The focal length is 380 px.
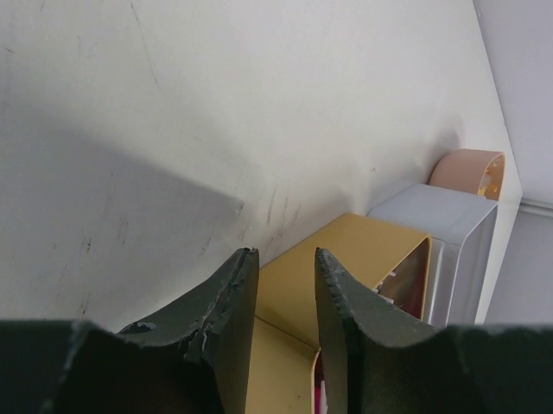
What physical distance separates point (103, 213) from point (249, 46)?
8.3cm

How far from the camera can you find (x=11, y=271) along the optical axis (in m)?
0.10

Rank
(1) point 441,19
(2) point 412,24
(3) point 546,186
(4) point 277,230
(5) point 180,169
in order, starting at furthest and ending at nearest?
(3) point 546,186 > (1) point 441,19 > (2) point 412,24 > (4) point 277,230 > (5) point 180,169

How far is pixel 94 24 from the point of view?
0.11m

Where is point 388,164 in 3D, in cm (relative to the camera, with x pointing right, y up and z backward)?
(7.9, 3.0, -26.1)

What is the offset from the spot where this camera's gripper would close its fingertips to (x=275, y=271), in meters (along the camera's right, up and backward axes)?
(-0.004, -0.011, -0.031)

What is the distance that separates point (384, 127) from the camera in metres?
0.25

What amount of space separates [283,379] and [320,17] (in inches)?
6.44

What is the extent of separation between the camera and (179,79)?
128 mm

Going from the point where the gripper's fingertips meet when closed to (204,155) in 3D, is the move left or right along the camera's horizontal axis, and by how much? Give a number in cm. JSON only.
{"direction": "left", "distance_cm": 3.1}

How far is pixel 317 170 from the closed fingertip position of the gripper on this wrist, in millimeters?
66

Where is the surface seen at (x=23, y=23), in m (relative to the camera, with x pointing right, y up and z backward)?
(-0.062, 0.045, -0.094)

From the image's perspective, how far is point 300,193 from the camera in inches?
7.56

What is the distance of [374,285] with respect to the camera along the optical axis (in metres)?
0.17

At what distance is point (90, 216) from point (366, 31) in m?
0.17

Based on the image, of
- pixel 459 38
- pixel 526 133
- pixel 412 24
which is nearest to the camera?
pixel 412 24

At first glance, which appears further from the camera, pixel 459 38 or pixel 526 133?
pixel 526 133

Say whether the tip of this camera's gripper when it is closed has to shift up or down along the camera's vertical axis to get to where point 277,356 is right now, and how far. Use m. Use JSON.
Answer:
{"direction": "down", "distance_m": 0.042}

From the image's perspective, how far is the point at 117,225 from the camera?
123mm

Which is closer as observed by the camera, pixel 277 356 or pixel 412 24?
pixel 277 356

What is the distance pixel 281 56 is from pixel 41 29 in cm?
9.2

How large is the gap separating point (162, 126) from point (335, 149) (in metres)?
0.11

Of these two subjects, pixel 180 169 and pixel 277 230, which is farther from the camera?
pixel 277 230

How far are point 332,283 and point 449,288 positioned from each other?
0.16 metres

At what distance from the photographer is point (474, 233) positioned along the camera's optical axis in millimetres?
299

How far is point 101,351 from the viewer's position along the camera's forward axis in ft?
0.11

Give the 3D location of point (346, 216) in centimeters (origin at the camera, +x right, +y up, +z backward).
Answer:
(4.3, -0.6, -22.7)
